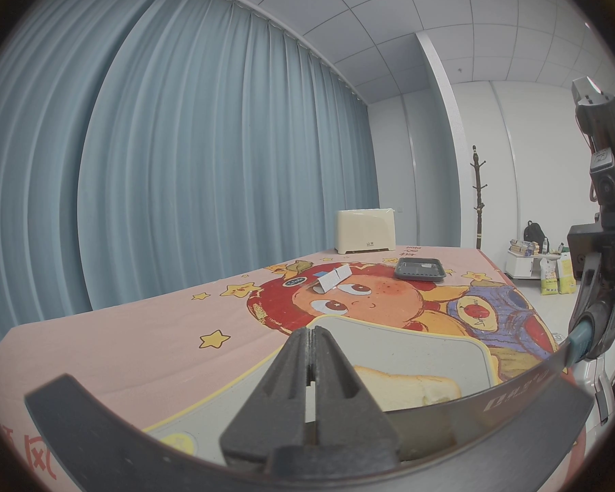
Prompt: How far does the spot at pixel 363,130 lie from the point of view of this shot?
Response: Looks like 230.4 centimetres.

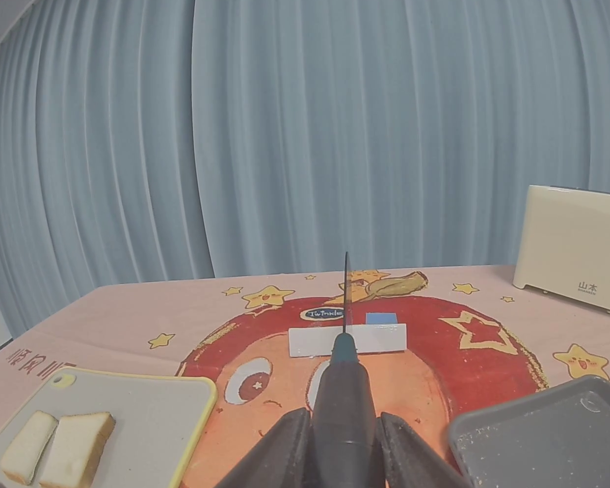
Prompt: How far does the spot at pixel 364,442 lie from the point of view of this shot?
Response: Looks like 5.7 centimetres.

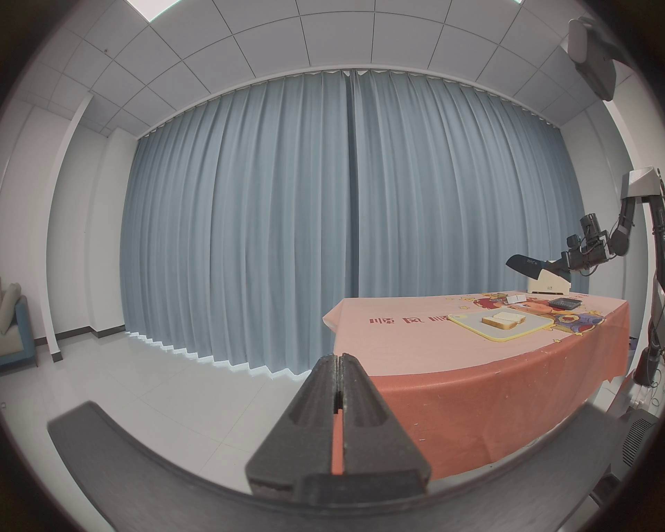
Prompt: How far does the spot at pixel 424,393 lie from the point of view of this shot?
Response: Looks like 17.6 centimetres.

